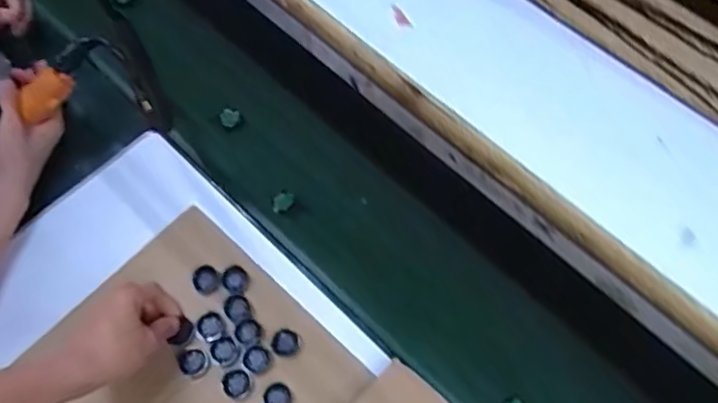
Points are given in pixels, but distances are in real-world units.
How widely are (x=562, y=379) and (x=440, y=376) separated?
14.4 cm

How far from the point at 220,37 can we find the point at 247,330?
1.320 ft

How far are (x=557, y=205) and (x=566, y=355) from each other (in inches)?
20.84

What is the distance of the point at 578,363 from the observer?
27.48 inches

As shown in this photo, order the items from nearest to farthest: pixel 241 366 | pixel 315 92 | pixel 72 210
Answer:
1. pixel 241 366
2. pixel 72 210
3. pixel 315 92

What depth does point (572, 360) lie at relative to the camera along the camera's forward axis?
0.700 m

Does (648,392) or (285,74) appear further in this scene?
(285,74)

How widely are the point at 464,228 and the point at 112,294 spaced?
16.04 inches

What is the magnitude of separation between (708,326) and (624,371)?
0.521 metres

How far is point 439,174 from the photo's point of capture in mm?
706

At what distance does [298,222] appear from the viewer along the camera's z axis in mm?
704

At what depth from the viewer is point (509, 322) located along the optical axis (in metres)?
0.719

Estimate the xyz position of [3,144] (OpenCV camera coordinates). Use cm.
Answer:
(-40.7, -6.6, 66.9)

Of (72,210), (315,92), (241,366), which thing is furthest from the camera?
(315,92)

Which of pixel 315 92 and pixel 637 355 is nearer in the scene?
pixel 637 355

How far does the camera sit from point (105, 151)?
0.730 meters

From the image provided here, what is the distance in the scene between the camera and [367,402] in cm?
58.4

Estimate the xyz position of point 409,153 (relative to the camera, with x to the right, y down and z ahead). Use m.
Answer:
(0.061, -0.058, 0.706)

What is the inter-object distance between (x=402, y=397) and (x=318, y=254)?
200mm

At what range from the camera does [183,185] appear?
28.24 inches

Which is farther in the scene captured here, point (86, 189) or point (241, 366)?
point (86, 189)

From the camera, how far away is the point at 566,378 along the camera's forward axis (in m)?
0.697

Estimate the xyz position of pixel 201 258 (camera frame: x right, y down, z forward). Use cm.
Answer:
(-17.7, 6.5, 65.6)
